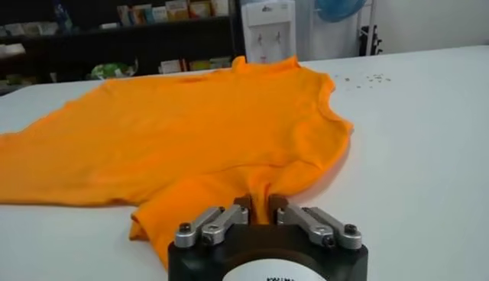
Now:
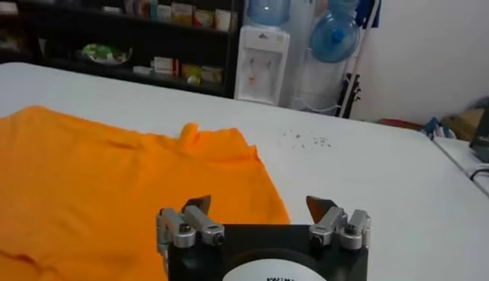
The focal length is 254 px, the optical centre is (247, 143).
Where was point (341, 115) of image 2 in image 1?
hidden
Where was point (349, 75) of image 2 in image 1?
[366, 28]
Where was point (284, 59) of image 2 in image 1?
[293, 27]
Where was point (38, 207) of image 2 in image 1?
[83, 203]
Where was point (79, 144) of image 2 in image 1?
[111, 137]
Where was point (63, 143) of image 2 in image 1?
[94, 140]
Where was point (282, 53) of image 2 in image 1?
[290, 21]
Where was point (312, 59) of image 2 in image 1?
[321, 21]
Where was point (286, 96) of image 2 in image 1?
hidden
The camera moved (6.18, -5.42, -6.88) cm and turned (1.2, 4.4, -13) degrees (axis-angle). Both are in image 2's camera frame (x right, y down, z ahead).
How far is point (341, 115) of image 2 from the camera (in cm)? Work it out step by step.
Match in image 1: hidden, so can't triangulate
Depth: about 168.9 cm
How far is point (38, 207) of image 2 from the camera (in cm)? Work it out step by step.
Match in image 1: (83, 203)
Lens distortion: small
With the camera's turn undone = (83, 203) rotated by (-1.2, -4.4, 13) degrees = (43, 169)
Shift in y = 169 - 207 = -38 px
Pixels from centre = 169 - 143 = 26 px
Depth = (focal length * move down - pixels from centre * move ahead) / shift = (254 * (-5.42) - 26 * (-6.88)) / (-38) = (-1376.68 - (-178.88)) / (-38) = -1197.8 / (-38) = 31.5 cm
